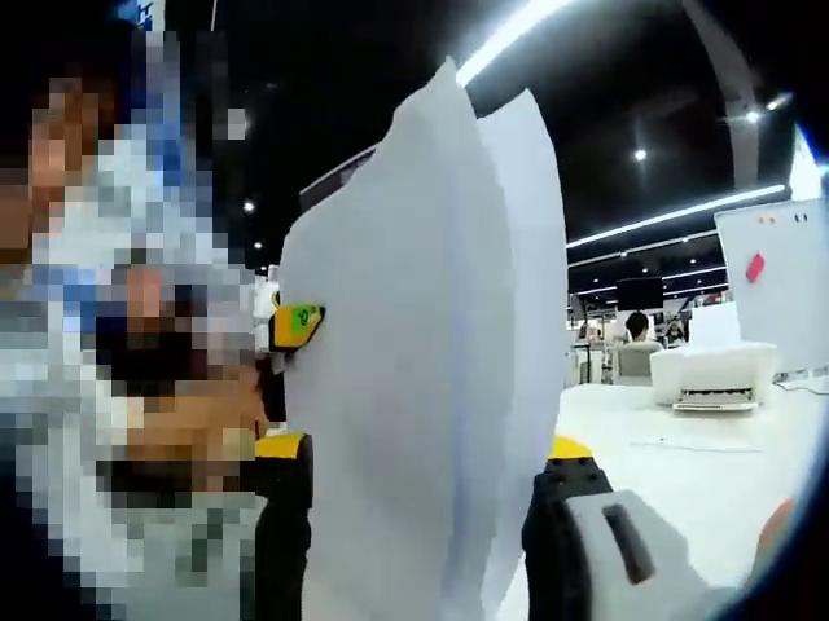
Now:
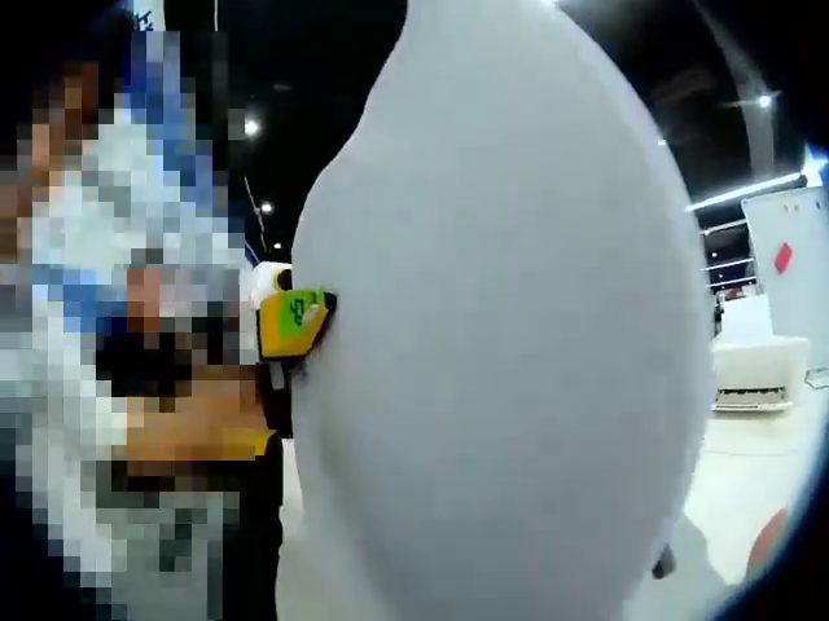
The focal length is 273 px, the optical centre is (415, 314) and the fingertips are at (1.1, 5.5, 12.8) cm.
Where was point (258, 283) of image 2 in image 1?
[263, 298]
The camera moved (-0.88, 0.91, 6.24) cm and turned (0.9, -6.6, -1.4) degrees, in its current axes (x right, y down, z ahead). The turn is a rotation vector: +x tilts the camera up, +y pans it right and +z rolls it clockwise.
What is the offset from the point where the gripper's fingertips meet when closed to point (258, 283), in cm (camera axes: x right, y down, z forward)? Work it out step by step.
In image 1: (263, 298)
Lens distortion: too large to triangulate
Depth ≈ 19.3 cm
Right of the camera ≈ -12.7 cm
Down from the camera ≈ -2.5 cm
From the fingertips = (right, down, depth) - fingertips = (-12.7, -2.5, 19.3) - (1.1, 5.5, 12.8) = (-13.8, -8.0, 6.5) cm
Would the fingertips close on that exact spot? no
